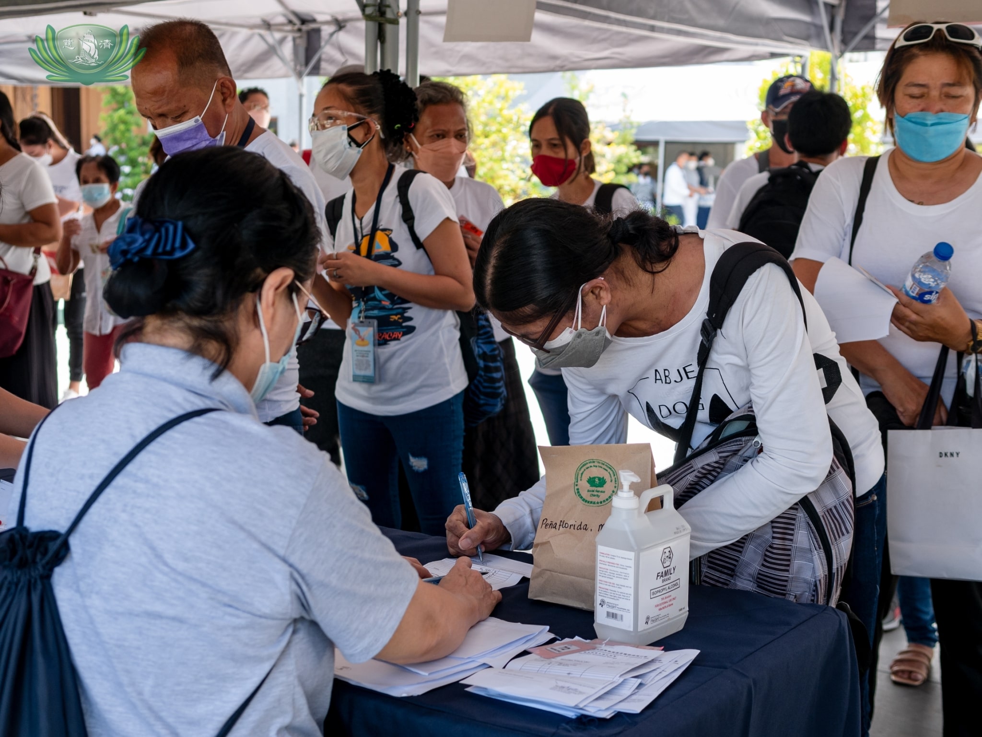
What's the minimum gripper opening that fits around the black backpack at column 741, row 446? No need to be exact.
0.3 m
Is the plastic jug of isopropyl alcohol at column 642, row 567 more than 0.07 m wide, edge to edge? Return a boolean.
True
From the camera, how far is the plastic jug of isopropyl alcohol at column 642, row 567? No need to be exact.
2.1 m
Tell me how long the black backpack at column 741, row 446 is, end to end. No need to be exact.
0.6 m
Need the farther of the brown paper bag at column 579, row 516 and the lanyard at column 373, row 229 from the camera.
The lanyard
